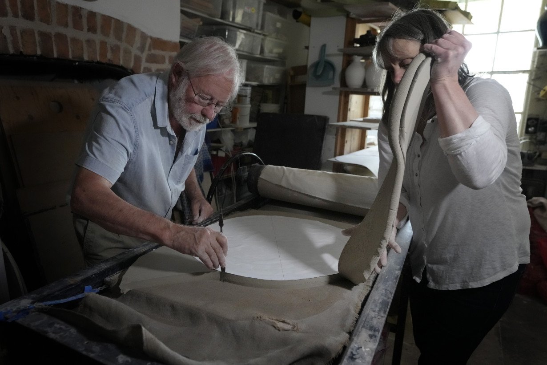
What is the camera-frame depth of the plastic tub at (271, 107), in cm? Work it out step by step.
Opposite edges: (259, 107), (280, 108)
Physical size across the line of sight ≈ 23.2 cm
Apparent size = √((280 - 259)² + (108 - 107)²) = 21 px
Focal length ≈ 350 px
Distance from the camera = focal length × physical size / apparent size = 350 × 23.2 / 21 = 386.7 cm
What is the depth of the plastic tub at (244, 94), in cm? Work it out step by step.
Opposite edges: (244, 86), (244, 104)
Physical size across the line of sight ≈ 18.2 cm
Apparent size = 104 - 86 = 18 px
Distance from the camera = focal length × physical size / apparent size = 350 × 18.2 / 18 = 353.9 cm
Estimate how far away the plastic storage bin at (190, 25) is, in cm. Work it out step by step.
Opposite edges: (188, 17), (188, 40)
Physical size across the line of sight ≈ 18.8 cm
Apparent size = 40 - 17 = 23 px
Distance from the camera = focal length × physical size / apparent size = 350 × 18.8 / 23 = 286.1 cm
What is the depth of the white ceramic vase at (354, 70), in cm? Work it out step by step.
Opposite edges: (355, 55), (355, 88)
Physical size across the line of sight ≈ 28.6 cm
Apparent size = 88 - 55 = 33 px
Distance from the camera = focal length × physical size / apparent size = 350 × 28.6 / 33 = 303.3 cm
